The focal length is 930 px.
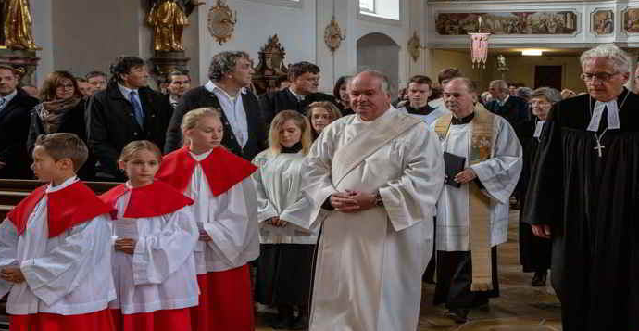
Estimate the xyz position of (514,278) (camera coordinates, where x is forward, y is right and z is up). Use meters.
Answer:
(7.63, 1.62, -0.94)

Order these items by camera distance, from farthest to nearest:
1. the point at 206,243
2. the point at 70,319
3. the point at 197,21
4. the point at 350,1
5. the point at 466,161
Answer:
the point at 350,1
the point at 197,21
the point at 466,161
the point at 206,243
the point at 70,319

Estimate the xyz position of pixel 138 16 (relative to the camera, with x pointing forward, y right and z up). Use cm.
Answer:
(1373, -261, 216)

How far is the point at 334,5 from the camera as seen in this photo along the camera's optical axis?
18290mm

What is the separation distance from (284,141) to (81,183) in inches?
69.5

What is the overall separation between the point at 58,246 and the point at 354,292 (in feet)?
4.63

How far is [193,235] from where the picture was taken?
4.56m

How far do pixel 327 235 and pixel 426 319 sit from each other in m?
1.82

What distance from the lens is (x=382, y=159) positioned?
4592mm

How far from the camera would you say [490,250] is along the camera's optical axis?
20.1 ft

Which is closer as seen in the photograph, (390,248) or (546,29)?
(390,248)

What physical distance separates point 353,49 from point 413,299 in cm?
1454

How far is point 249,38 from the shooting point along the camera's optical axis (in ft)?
52.3

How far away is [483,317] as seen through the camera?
628 cm

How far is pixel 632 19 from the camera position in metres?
20.9

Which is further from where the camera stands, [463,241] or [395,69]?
[395,69]

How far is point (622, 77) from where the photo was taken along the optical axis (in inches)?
177

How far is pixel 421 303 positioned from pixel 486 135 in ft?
4.73

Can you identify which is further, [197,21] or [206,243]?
[197,21]

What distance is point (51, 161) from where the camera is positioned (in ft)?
13.5

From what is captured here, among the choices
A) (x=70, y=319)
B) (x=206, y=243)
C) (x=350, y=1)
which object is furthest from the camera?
(x=350, y=1)

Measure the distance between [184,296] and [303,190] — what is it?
79cm

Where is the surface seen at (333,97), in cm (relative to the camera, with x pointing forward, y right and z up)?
(855, 13, 62)
